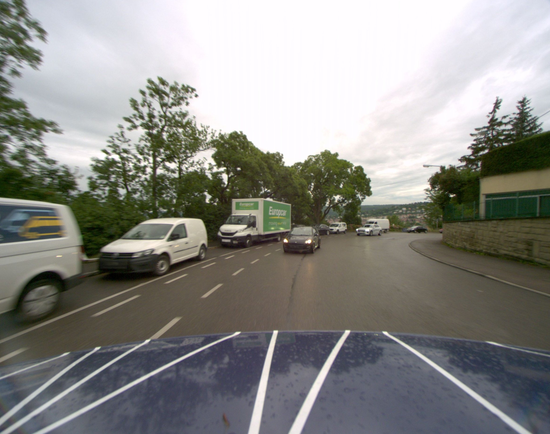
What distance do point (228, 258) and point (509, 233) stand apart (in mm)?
12304

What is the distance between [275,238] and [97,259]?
12209 millimetres

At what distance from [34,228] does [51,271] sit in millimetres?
766

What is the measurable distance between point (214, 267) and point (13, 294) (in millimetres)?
5501

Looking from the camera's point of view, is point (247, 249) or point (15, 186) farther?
point (247, 249)

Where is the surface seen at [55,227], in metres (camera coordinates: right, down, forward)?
(-3.93, 0.18, 3.83)

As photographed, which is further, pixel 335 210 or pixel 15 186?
pixel 335 210

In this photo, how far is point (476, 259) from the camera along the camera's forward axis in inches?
437

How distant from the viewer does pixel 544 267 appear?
7230mm

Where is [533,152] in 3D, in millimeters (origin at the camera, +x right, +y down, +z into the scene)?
(12704, -3129, 10473)

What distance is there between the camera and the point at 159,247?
21.2 feet

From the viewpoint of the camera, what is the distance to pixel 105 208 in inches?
419

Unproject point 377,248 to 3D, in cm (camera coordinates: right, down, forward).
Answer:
(867, 265, 1790)

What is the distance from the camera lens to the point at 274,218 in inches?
660

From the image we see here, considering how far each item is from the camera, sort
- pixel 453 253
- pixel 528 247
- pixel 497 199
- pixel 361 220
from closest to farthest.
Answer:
1. pixel 528 247
2. pixel 497 199
3. pixel 453 253
4. pixel 361 220

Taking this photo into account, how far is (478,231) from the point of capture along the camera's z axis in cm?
1110

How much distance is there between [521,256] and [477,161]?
24.3m

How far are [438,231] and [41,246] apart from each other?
63.8 metres

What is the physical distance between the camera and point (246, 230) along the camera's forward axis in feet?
44.2

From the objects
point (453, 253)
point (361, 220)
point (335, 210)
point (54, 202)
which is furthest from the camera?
point (361, 220)

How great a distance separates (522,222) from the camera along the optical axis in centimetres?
825

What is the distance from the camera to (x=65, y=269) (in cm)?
388

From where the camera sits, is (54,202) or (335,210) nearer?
(54,202)
